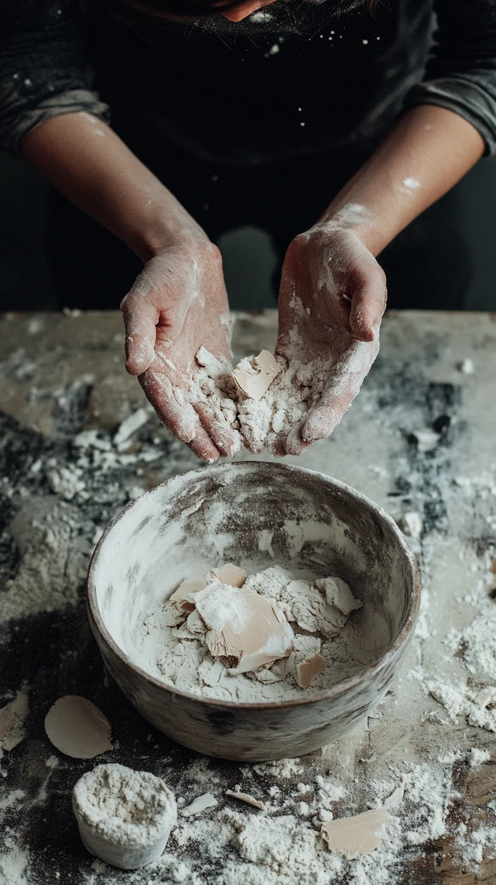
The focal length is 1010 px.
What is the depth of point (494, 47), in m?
0.901
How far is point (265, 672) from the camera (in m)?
0.714
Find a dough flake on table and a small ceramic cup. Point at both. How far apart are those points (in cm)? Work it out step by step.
Dough flake on table: at (356, 833), depth: about 65.3 cm
Small ceramic cup: at (123, 815), depth: about 62.7 cm
Offset in the image plane: about 14.8 cm
Depth offset = 65.3 - 62.7 = 2.6 cm
Distance = sqrt(offset in the image plane^2 + depth offset^2) = sqrt(14.8^2 + 2.6^2) = 15.0 cm
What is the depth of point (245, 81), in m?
0.962
